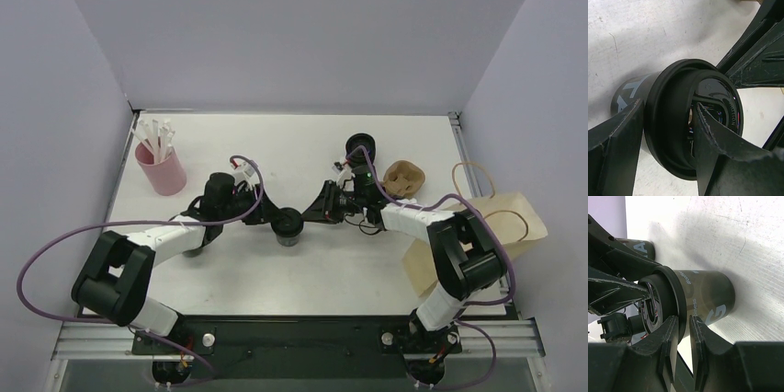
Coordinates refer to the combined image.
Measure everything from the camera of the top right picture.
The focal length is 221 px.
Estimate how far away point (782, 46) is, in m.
0.173
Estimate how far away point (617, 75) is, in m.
0.221
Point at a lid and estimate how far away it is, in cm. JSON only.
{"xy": [675, 129], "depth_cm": 13.3}
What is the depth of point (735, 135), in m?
0.088
